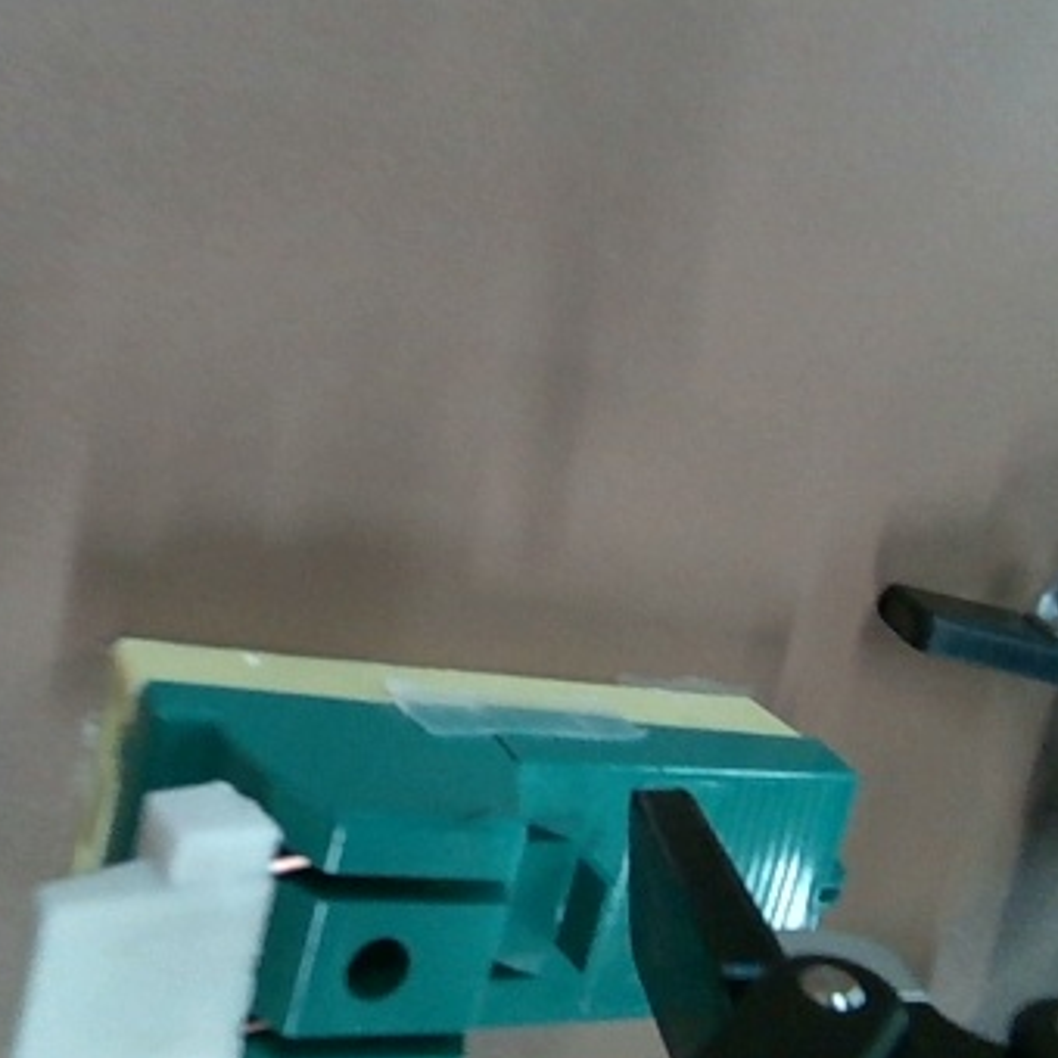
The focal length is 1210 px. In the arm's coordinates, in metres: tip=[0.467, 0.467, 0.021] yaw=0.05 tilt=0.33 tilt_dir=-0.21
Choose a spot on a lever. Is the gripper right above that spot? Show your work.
Lever: at (147, 975)
Going straight down, the gripper lands at: (276, 813)
Gap right in the picture ≈ -0.021 m
Gap up in the picture ≈ -0.004 m
Picture right, in the arm's axes = (cos(yaw), sin(yaw)) = (cos(0.05), sin(0.05)) = (0.999, 0.050)
Picture up, in the arm's axes = (-sin(yaw), cos(yaw)) = (-0.050, 0.999)
Move = gap right * picture right + gap up * picture up = -0.021 * (0.999, 0.050) + (-0.004) * (-0.050, 0.999) = (-0.021, -0.005) m
Target = tip + move = (0.467, 0.467) + (-0.021, -0.005) = (0.446, 0.462) m
Distance to move = sqrt((-0.021)^2 + (-0.005)^2) = 0.022 m
Lined up (within 0.02 m)? 0.022 >= 0.02, so no
